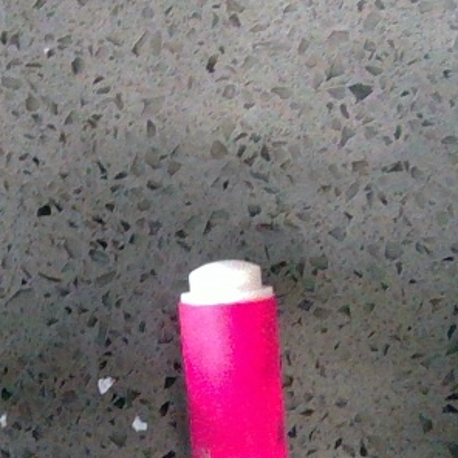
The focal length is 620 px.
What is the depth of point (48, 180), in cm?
10.6
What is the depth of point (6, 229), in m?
0.10
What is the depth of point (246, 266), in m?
0.10
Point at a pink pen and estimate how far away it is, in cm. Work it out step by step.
Position in the image: (231, 342)
Opposite edges: (190, 430), (284, 422)
Apparent size = sqrt((284 - 190)^2 + (430 - 422)^2) = 94 px
Physical size: about 1.5 cm
Distance = focal length * physical size / apparent size = 620 * 1.5 / 94 = 9.9 cm
